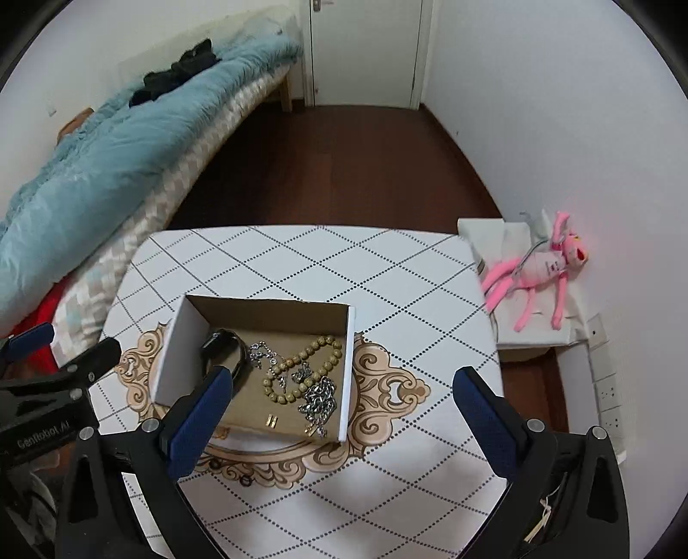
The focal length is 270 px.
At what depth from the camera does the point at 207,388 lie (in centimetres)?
8.4

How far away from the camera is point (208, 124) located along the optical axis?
61.2 centimetres

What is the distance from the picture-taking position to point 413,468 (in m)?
0.22

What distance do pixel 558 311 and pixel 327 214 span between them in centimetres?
88.4

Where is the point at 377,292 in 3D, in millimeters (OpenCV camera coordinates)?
(44, 0, 324)

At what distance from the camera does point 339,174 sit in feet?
3.88

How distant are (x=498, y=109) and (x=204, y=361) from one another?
129.3 centimetres

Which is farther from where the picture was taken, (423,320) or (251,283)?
(251,283)

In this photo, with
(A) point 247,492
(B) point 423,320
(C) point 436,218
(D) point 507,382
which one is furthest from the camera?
(C) point 436,218

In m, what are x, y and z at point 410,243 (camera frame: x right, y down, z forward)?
(0.098, -0.071, 0.367)

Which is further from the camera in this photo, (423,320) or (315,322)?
(423,320)

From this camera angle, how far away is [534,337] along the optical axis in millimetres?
535

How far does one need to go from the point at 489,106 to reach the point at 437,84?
30.68 inches

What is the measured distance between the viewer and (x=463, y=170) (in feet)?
4.01

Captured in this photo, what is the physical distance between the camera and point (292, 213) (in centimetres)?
103.3

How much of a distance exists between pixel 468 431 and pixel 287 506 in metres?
0.20

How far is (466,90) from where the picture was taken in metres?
0.99

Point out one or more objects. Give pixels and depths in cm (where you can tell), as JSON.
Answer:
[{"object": "pink plush toy", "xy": [542, 267], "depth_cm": 56.4}, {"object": "silver chain", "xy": [320, 398]}, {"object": "counter", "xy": [387, 258], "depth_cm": 35.2}, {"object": "cardboard box", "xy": [347, 343]}, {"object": "beaded bracelet", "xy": [301, 366]}]
